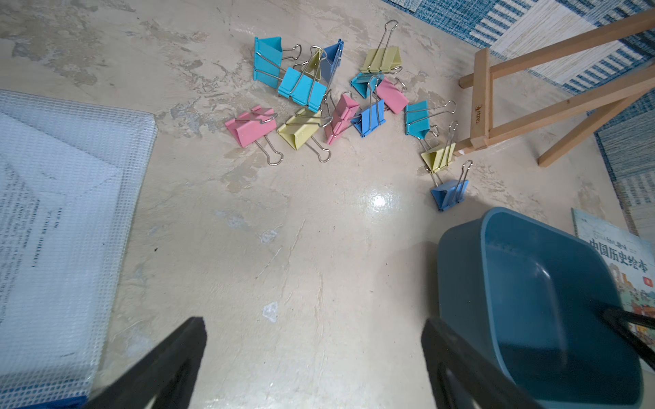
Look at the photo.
Along the approach vector, what's the offset from the TCP to the clips near (345,116), in cm?
20.9
Please estimate how far the box near (531,283) lies ahead of the gripper tips along its pointing axis. I need it in cm.
17.7
Am I to the right of the clips near (345,116), meaning I should slide left? Write 1 for yes and 0 for no.
0
Lateral offset direction of the box near (531,283) relative to the TCP: left or right?
right
Up-down offset from the TCP line to the clips near (345,116), per the wrist camera, in cm? Use signs: + is up.
+4.8
